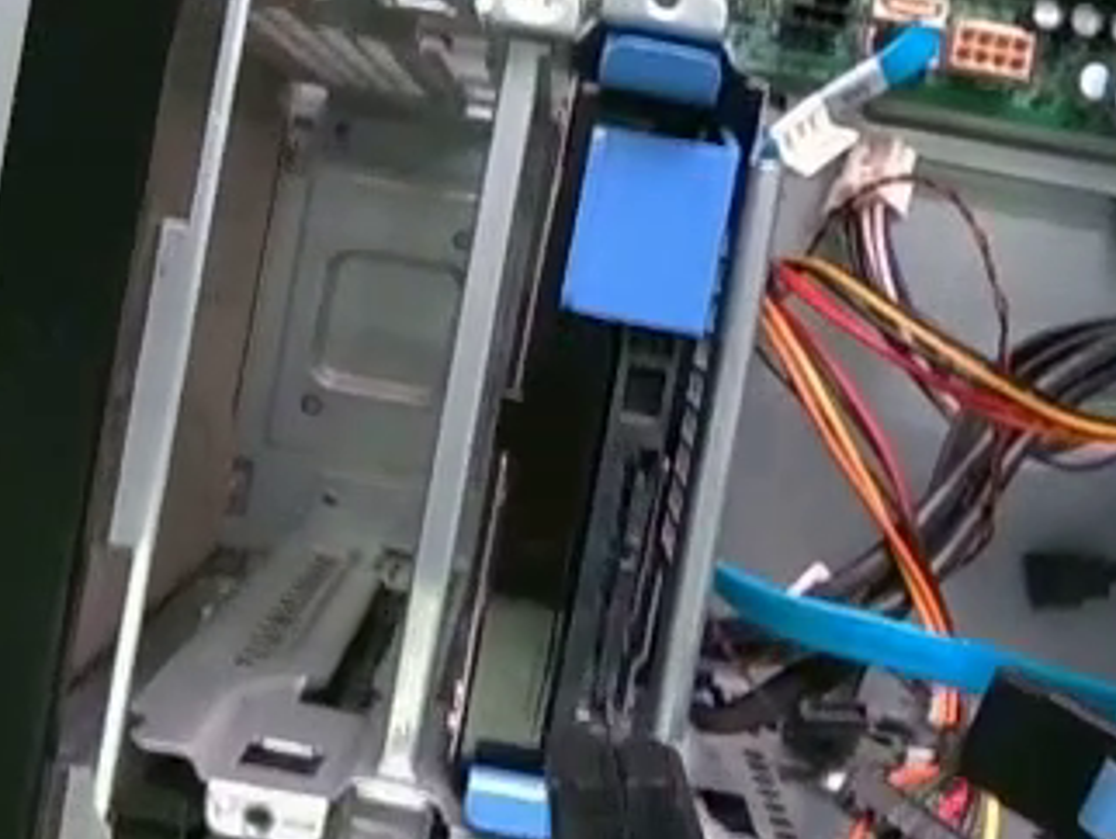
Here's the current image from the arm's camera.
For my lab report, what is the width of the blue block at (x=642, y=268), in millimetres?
roughly 22 millimetres
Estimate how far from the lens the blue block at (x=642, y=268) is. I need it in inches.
Estimated at 7.6 inches.
